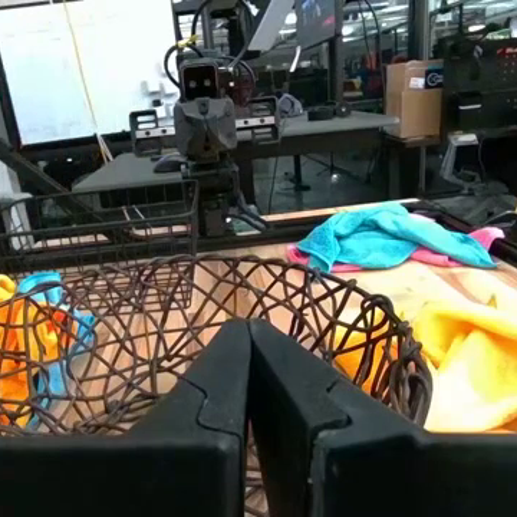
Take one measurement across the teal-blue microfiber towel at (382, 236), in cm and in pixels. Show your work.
Actual span ≈ 22.1 cm
Endpoints: (306, 237), (464, 235)
Span in the image = sqrt((464 - 306)^2 + (237 - 235)^2) = 158 px
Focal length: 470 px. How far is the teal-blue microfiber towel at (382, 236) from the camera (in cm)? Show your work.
Distance from the camera = focal length * actual span / span in the image = 470 * 22.1 / 158 = 65.7 cm
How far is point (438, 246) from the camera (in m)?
0.633
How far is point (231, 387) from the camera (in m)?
0.072
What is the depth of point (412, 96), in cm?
262.3
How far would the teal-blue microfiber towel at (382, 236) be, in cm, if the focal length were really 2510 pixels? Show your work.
Distance from the camera = focal length * actual span / span in the image = 2510 * 22.1 / 158 = 351.1 cm
